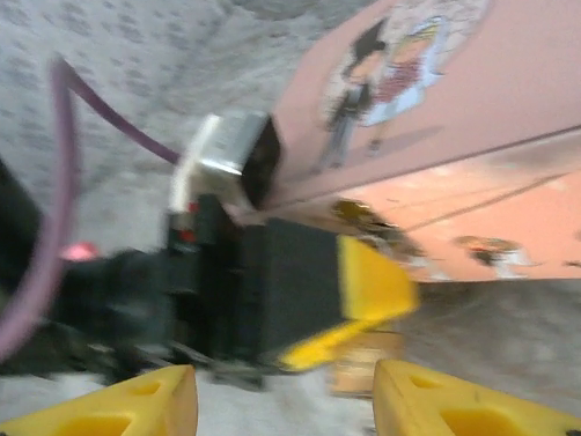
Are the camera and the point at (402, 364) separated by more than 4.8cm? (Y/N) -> Y.
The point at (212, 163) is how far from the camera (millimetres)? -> 210mm.
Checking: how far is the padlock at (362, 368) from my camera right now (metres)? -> 0.181m.
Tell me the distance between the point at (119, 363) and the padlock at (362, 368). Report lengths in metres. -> 0.104m.
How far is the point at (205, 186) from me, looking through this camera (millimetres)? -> 220mm.
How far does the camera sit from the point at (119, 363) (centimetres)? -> 19.5cm.
